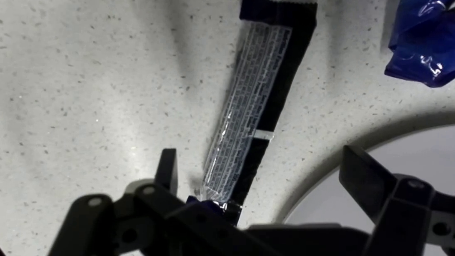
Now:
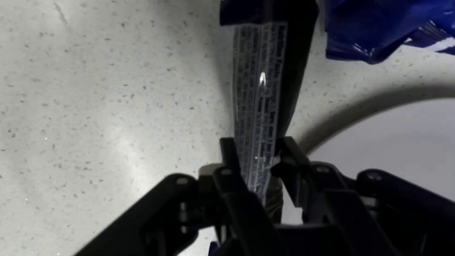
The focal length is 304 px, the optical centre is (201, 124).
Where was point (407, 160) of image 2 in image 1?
[431, 175]
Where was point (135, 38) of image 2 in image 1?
[200, 32]
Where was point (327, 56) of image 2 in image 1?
[386, 72]
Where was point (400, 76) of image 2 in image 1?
[444, 97]
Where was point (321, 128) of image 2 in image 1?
[359, 137]
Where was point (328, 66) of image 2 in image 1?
[380, 79]
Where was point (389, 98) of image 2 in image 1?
[429, 116]
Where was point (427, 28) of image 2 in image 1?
out of view
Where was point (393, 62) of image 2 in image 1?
hidden
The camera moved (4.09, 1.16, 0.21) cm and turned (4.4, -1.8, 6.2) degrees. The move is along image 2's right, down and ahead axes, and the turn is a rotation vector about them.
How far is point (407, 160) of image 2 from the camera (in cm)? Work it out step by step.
Same point in image 1: (431, 175)
Lens distortion: small
With the camera's turn undone = (431, 175) rotated by (-4.4, 1.8, -6.2) degrees = (455, 174)
Parallax in x = 455 - 407 = 48 px
Pixels from centre = 455 - 201 = 254 px
Depth = (focal length * move right - pixels from centre * move ahead) / parallax = (304 * 4.09 - 254 * 0.21) / 48 = (1243.36 - 53.34) / 48 = 1190.02 / 48 = 24.8 cm
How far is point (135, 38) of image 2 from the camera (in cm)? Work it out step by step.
Same point in image 1: (200, 32)
Lens distortion: small
With the camera's turn undone = (200, 32) rotated by (-4.4, 1.8, -6.2) degrees = (201, 57)
Parallax in x = 201 - 135 = 66 px
Pixels from centre = 201 - 201 = 0 px
Depth = (focal length * move right - pixels from centre * move ahead) / parallax = (304 * 4.09 - 0 * 0.21) / 66 = (1243.36 - 0) / 66 = 1243.36 / 66 = 18.8 cm
